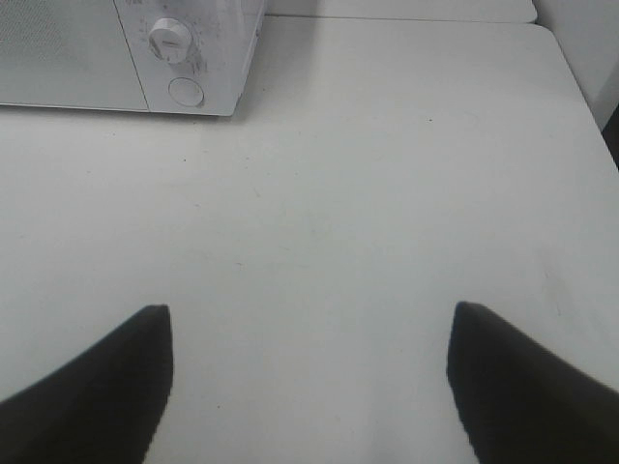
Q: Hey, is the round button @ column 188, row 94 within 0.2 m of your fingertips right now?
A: No.
